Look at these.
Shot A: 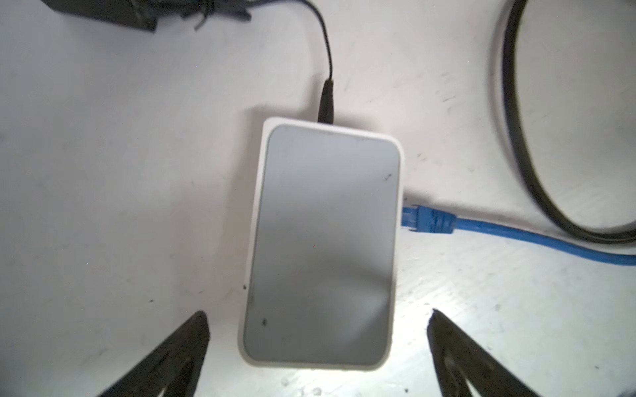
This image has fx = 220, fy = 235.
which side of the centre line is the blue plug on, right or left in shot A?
right
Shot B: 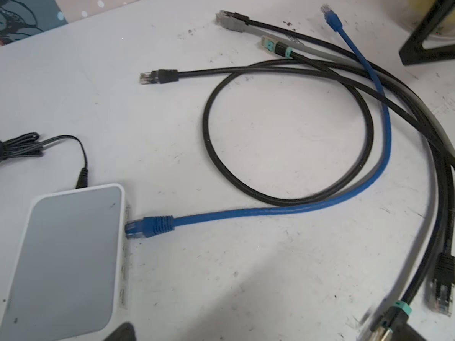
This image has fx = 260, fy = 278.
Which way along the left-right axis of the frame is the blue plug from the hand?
left
